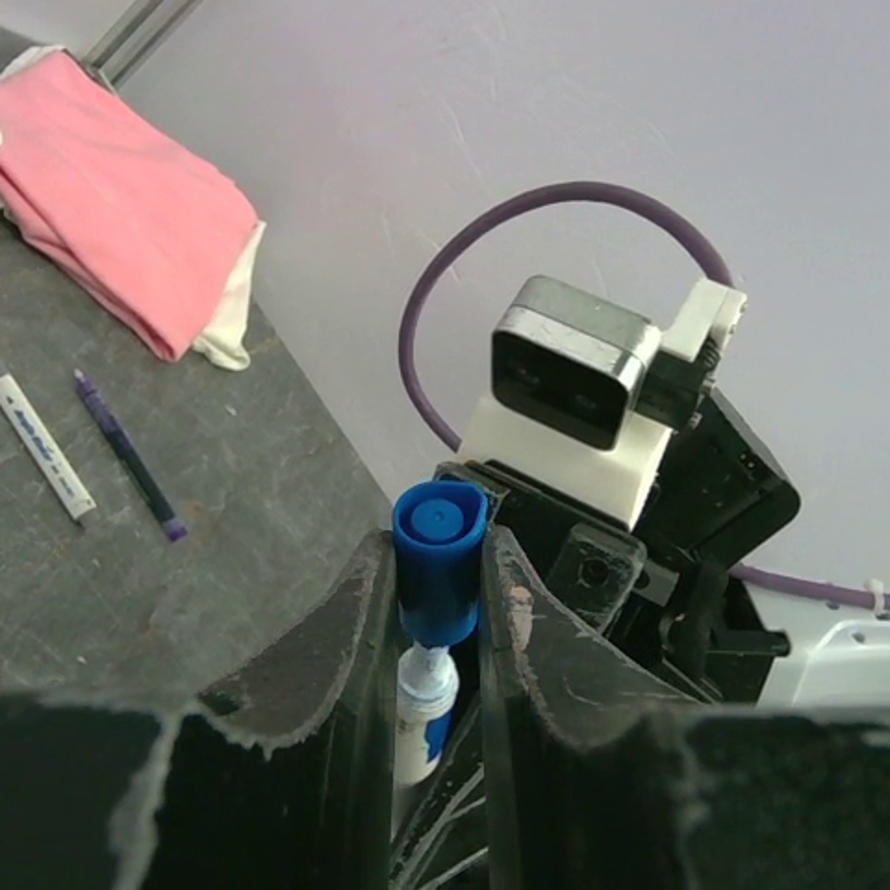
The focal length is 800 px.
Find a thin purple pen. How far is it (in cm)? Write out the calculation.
Pixel: (128, 455)
Edges: (74, 370), (181, 539)
Apparent size = √((181 − 74)² + (539 − 370)²) = 200 px
Physical size ≈ 12.2 cm
Distance from the camera = focal length × physical size ÷ apparent size = 800 × 12.2 ÷ 200 = 48.8 cm
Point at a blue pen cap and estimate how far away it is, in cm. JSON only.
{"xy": [442, 542], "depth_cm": 13.3}
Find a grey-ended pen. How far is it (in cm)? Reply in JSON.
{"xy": [28, 423], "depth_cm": 42.1}
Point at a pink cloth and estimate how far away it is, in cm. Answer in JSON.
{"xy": [125, 195], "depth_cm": 58.7}
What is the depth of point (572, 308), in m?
0.219
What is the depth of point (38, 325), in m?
0.483
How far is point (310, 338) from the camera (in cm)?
78.5
